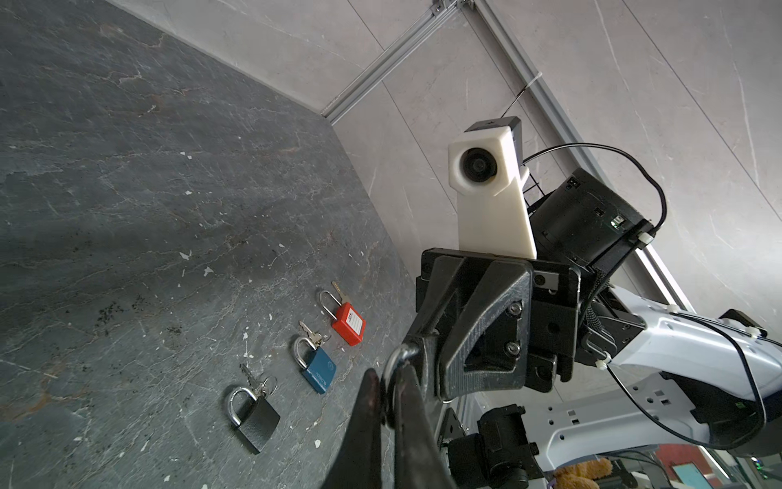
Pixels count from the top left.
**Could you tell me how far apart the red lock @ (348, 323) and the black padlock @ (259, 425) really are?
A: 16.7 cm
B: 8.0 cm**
A

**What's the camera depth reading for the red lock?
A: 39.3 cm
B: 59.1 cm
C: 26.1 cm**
A

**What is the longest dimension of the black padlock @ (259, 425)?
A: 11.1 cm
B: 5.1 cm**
B

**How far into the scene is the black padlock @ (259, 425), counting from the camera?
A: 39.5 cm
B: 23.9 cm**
B

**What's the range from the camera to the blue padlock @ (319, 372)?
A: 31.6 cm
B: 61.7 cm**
A

